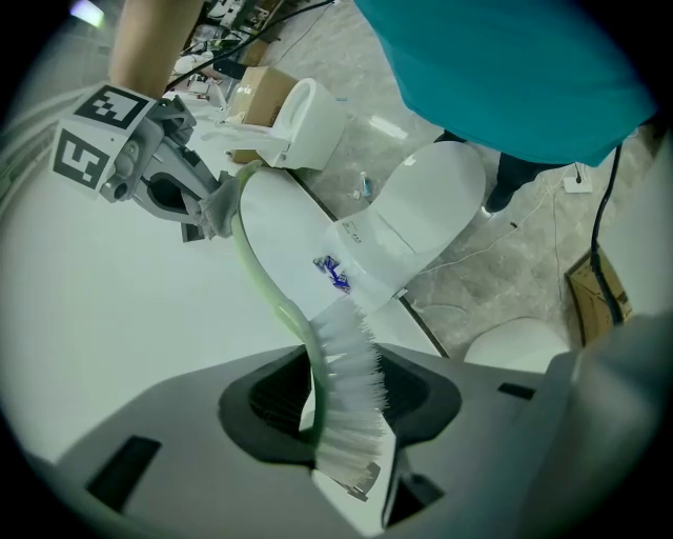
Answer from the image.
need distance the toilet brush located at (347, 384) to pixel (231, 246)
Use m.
0.757
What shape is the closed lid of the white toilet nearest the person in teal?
It is a rounded oval.
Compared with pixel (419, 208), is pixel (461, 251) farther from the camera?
yes
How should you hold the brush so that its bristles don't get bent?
Grip it by the handle.
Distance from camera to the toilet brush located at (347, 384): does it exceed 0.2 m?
no
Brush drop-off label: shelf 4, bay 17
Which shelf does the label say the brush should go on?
Shelf 4
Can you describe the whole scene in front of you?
A brush with pale bristles and a light green handle is in front of me, near a white surface. Beyond it there are white toilets on a grey, marble-like floor, along with cardboard boxes and cables. A person in teal stands at the upper right, and another gripper with black-and-white square markers is at the upper left.
